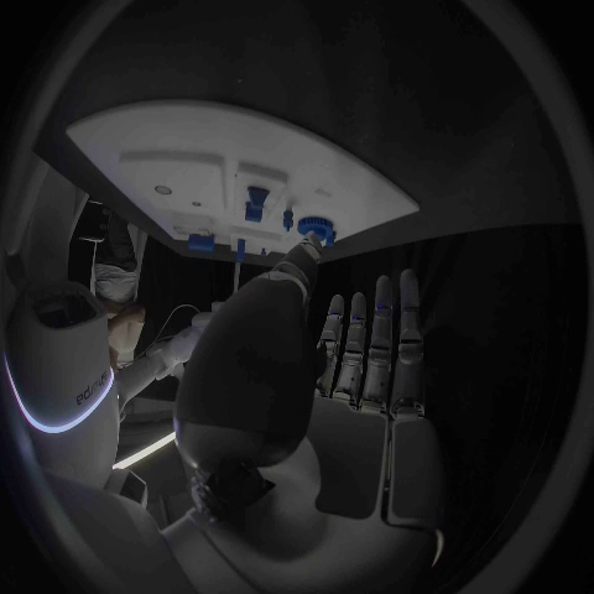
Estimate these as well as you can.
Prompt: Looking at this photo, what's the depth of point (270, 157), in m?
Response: 0.135

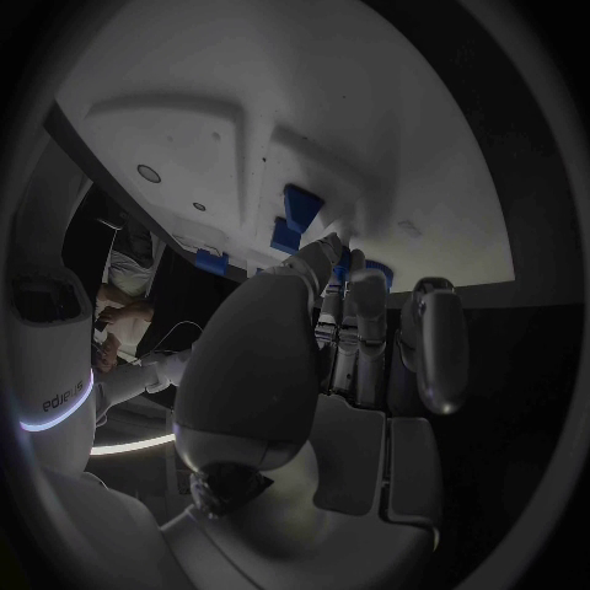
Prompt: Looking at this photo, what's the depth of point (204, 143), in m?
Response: 0.065

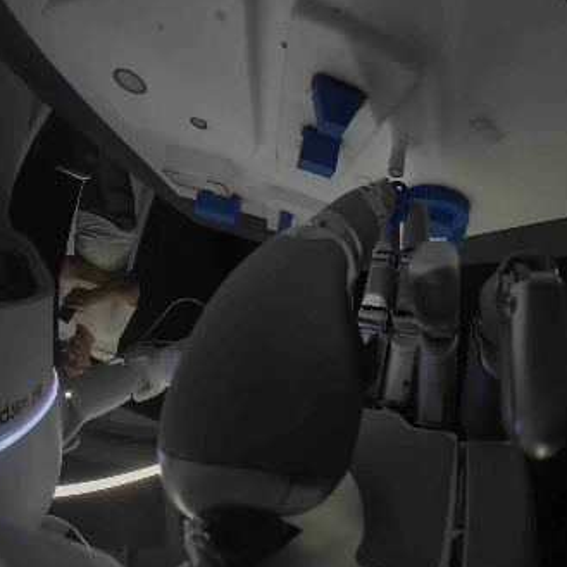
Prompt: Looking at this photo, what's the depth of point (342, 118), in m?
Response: 0.083

